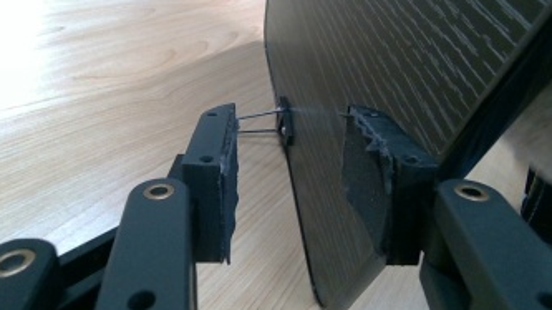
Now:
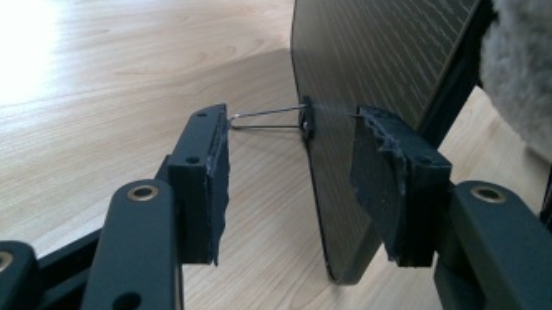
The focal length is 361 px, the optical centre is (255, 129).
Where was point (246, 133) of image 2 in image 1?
hidden
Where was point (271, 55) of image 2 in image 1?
[245, 50]
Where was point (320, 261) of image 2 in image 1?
[300, 280]
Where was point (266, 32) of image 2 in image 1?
[241, 23]
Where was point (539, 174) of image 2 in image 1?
[519, 167]
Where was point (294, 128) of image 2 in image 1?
[271, 132]
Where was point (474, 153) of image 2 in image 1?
hidden
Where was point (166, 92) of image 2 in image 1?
[131, 97]
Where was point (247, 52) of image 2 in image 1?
[221, 47]
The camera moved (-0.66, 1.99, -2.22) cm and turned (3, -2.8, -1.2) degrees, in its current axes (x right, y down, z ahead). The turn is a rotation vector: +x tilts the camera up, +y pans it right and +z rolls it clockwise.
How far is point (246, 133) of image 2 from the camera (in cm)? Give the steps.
Match in image 1: hidden, so can't triangulate
Depth by eye: about 31.1 cm
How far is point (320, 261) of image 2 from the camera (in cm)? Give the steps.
Match in image 1: (300, 280)
Lens distortion: small
Without the rotation = (300, 280) rotated by (-3, 2.8, 1.2) degrees = (316, 305)
Shift in y = 305 - 261 = 44 px
Pixels from centre = 305 - 129 = 176 px
Depth = (focal length * move down - pixels from centre * move ahead) / shift = (361 * 1.99 - 176 * (-2.22)) / 44 = (718.39 - (-390.72)) / 44 = 1109.11 / 44 = 25.2 cm
